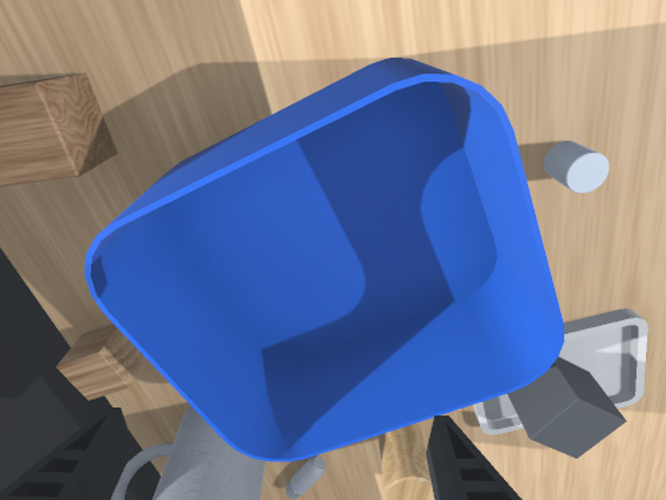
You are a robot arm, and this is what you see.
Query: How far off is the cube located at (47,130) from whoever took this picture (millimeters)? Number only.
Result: 189
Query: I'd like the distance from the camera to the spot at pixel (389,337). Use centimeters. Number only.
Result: 28.8
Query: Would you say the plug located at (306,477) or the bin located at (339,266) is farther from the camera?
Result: plug
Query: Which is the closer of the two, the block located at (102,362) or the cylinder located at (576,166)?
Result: cylinder
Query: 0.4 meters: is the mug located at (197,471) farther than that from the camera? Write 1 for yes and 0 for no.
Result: 0
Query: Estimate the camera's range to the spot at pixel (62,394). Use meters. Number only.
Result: 0.656
